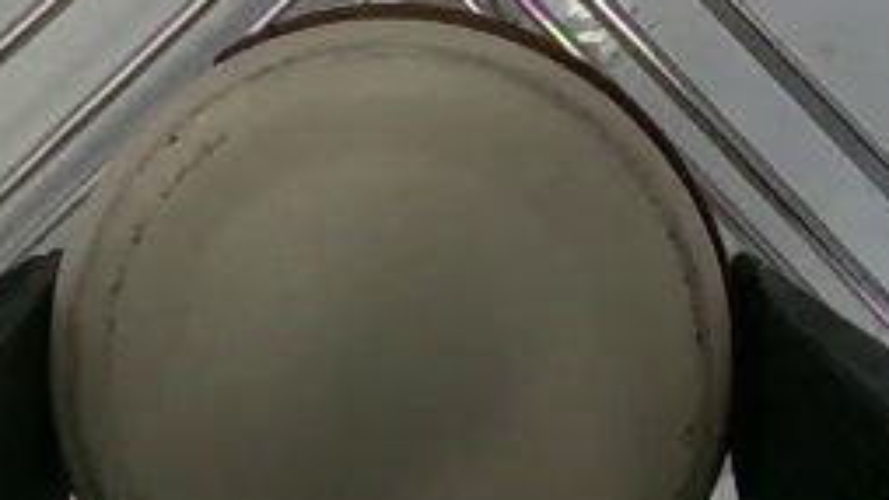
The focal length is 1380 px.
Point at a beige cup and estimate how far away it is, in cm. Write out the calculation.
Pixel: (390, 403)
Edges: (54, 356), (729, 356)
Size in pixels = 729 - 54 = 675 px
Physical size ≈ 6.0 cm
Depth = focal length · physical size / size in pixels = 1380 · 6.0 / 675 = 12.3 cm
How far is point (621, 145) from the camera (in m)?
0.122
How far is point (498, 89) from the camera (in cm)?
12.2
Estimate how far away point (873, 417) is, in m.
0.096
